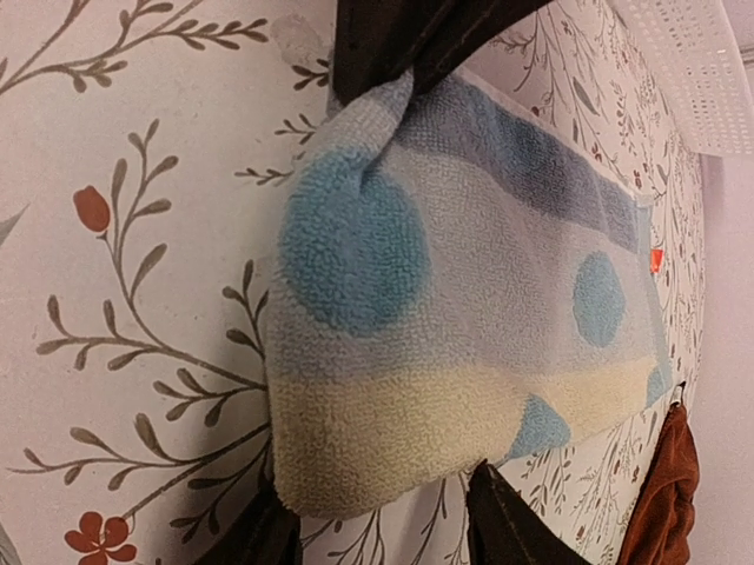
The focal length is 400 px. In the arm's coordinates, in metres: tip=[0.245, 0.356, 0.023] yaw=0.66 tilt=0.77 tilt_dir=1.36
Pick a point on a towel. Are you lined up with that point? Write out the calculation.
Towel: at (464, 318)
Where the gripper would land, going straight down: (384, 484)
Error right in the image: about 0.027 m
Error up in the image: about 0.041 m
Image right, in the arm's axes = (cos(yaw), sin(yaw)) = (cos(0.66), sin(0.66)) = (0.790, 0.613)
Image up, in the arm's axes = (-sin(yaw), cos(yaw)) = (-0.613, 0.790)
Move = error right * image right + error up * image up = 0.027 * (0.790, 0.613) + 0.041 * (-0.613, 0.790) = (-0.004, 0.049) m
Target = tip + move = (0.245, 0.356) + (-0.004, 0.049) = (0.241, 0.405) m
Distance to move = sqrt((-0.004)^2 + 0.049^2) = 0.049 m
Lined up (within 0.02 m)? 0.049 >= 0.02, so no
